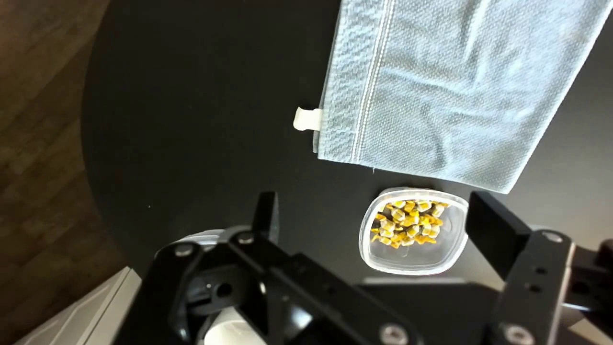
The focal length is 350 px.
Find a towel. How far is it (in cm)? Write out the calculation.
Pixel: (452, 72)
Edge pixels: (331, 54), (563, 97)
Size in pixels = √((563 - 331)² + (97 - 54)²) = 236 px
Physical size ≈ 34.1 cm
Distance from the camera = focal length · physical size / size in pixels = 350 · 34.1 / 236 = 50.6 cm
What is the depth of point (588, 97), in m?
0.508
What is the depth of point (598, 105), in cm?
51.3
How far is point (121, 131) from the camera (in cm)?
56.1
